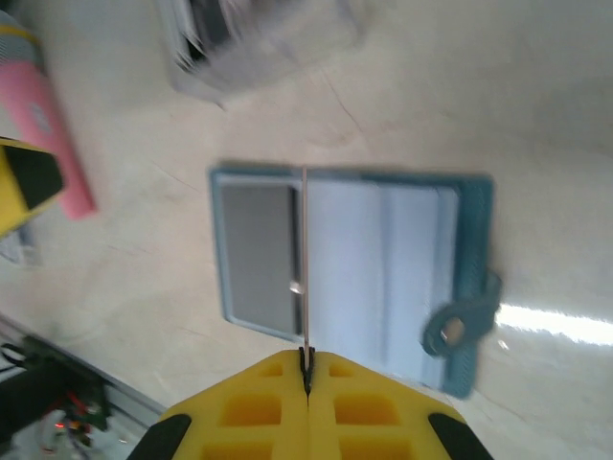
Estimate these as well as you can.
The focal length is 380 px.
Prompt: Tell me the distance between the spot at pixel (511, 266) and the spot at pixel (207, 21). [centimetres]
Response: 16 cm.

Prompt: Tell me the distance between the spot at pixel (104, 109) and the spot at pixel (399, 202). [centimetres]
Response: 25 cm.

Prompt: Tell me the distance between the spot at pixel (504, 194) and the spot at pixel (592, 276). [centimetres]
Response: 4 cm.

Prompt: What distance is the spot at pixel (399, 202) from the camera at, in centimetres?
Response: 17 cm.

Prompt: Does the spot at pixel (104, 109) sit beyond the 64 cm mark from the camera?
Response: Nope.

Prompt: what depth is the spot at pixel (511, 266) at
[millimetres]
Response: 155 mm.

